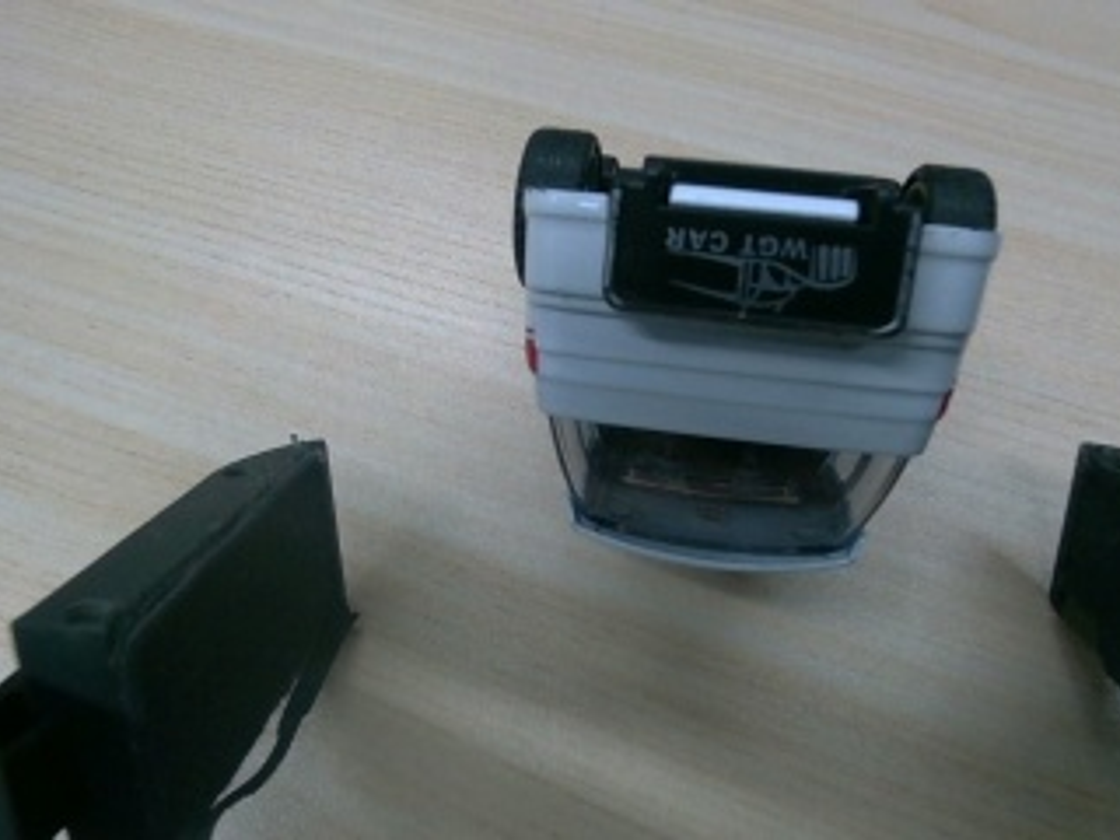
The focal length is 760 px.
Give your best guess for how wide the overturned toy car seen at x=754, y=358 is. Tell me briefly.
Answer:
About 32 millimetres.
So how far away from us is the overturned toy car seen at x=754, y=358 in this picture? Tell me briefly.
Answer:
It's 57 millimetres away.
